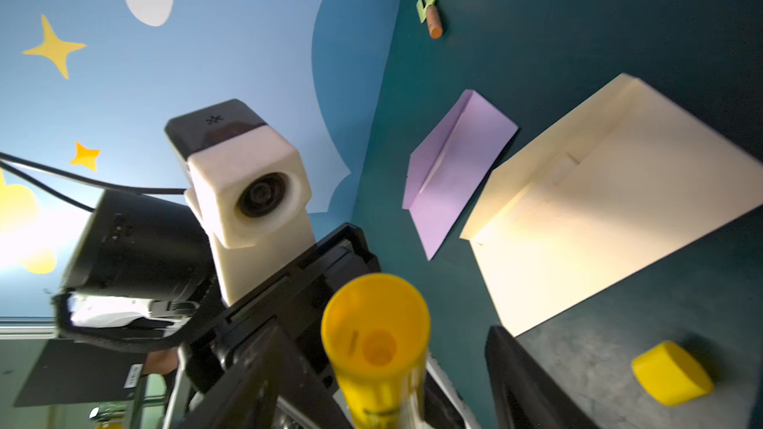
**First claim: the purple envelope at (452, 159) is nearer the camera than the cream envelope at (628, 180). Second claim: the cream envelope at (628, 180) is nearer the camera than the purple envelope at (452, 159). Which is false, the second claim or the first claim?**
The first claim

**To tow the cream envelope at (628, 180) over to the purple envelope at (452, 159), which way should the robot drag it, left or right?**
Left

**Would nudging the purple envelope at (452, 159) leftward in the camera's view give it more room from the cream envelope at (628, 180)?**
Yes

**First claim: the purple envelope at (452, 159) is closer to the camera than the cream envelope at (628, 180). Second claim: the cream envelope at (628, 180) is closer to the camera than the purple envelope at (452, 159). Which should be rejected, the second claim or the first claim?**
The first claim

